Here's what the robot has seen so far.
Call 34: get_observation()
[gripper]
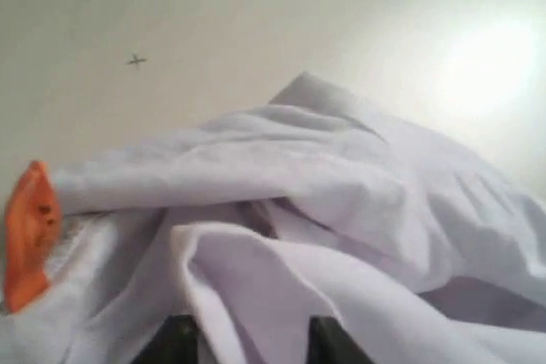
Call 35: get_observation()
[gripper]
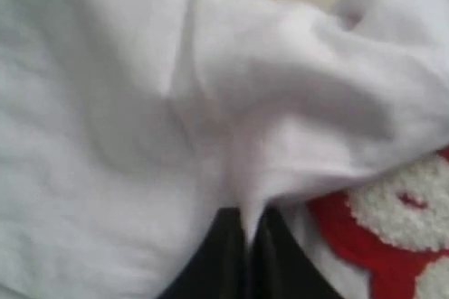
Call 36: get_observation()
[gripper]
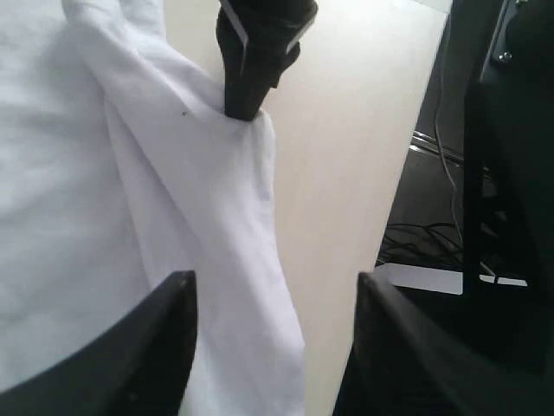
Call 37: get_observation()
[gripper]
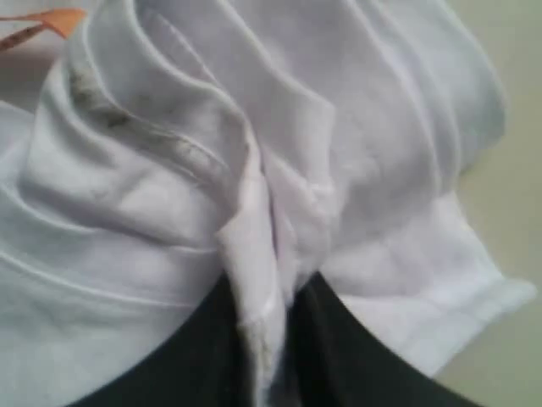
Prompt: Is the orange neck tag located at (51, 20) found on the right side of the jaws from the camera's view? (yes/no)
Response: No.

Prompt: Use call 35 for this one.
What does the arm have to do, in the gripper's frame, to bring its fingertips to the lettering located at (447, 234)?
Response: Right by 5.2 cm; up by 0.2 cm; forward by 0.0 cm.

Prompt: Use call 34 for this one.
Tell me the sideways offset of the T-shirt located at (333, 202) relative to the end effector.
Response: Right by 2.9 cm.

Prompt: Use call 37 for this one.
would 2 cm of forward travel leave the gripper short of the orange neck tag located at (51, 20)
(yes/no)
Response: Yes.

